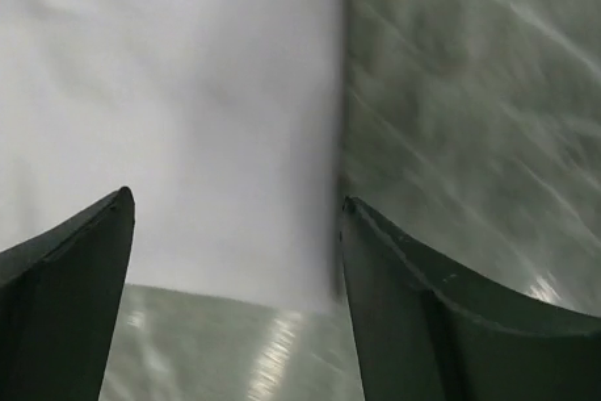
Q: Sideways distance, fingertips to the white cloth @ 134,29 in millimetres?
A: 65 to the left
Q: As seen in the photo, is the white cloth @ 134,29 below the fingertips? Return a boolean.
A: false
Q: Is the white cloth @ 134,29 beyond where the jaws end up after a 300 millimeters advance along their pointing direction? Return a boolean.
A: false
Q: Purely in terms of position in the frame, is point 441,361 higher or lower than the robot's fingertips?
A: lower
